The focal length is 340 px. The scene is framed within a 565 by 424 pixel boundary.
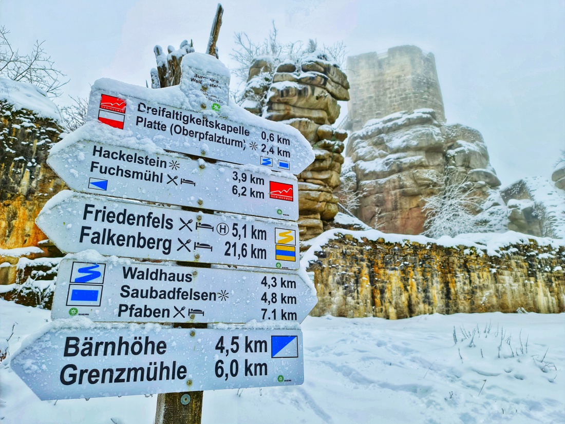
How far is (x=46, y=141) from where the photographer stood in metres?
6.73

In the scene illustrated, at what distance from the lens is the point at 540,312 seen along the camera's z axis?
9000mm

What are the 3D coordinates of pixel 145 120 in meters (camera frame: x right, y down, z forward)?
(-0.82, -0.55, 2.04)

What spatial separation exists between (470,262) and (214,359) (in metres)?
8.80

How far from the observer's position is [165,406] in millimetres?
1743

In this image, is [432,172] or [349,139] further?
[349,139]

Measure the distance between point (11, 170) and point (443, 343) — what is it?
7.83 metres

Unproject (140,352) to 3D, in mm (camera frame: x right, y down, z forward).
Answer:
(-671, 664, 1604)

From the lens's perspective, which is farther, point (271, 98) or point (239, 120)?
point (271, 98)

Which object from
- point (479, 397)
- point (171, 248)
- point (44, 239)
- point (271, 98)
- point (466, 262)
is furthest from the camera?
point (271, 98)

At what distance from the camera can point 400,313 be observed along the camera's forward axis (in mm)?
7727

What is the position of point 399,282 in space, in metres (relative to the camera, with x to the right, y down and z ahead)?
(2.76, 1.66, 7.98)

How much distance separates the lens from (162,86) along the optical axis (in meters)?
3.15

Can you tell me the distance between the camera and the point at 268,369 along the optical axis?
6.04 ft

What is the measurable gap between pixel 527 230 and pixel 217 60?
20.2 meters

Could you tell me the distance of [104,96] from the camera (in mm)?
1949

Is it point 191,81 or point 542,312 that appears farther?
point 542,312

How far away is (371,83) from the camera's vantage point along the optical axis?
1008 inches

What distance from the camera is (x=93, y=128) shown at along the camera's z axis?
1.87m

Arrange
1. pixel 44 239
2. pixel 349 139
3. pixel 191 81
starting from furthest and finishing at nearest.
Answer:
1. pixel 349 139
2. pixel 44 239
3. pixel 191 81

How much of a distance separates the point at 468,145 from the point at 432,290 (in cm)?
1600

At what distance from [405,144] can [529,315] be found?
13843 millimetres

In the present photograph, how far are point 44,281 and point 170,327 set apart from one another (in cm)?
569
